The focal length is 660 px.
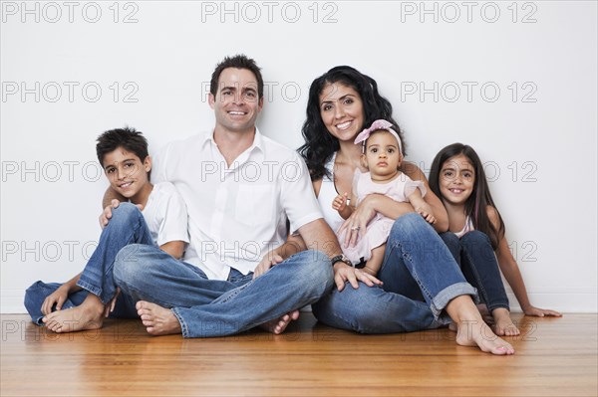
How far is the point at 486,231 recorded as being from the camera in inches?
106

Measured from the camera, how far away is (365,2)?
9.32 feet

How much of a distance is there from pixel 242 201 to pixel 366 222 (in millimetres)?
492

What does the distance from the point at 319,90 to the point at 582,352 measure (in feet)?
4.57

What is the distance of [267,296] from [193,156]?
75 centimetres

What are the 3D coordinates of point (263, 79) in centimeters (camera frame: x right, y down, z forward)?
(-15, -51, 283)

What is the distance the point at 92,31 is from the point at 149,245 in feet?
3.60

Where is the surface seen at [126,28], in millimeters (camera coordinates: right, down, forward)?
(-742, -732, 2828)

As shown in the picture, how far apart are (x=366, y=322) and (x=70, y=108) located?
1.58 metres

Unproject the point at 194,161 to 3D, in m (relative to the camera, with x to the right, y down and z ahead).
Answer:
(-0.41, -0.15, 2.61)

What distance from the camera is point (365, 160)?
254 cm

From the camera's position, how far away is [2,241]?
111 inches

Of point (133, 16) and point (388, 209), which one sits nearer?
point (388, 209)

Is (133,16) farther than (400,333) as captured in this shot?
Yes

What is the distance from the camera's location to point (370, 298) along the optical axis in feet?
7.12

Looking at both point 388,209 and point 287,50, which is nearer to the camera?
point 388,209

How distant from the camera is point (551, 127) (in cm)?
289

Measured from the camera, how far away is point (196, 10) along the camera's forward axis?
282 cm

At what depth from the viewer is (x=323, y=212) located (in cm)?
264

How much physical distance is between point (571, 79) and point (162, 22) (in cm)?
179

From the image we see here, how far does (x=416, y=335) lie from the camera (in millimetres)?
2215
